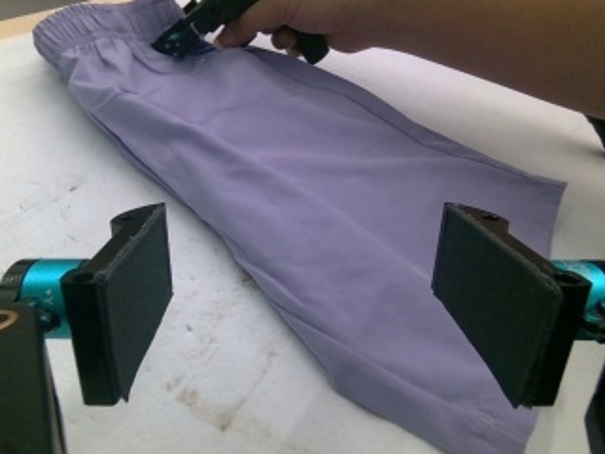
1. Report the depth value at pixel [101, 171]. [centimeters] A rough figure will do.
25
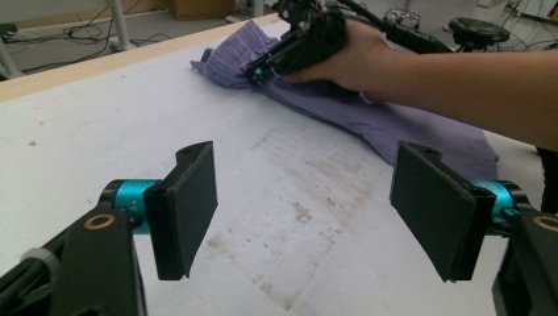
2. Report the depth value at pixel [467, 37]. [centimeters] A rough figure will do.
159
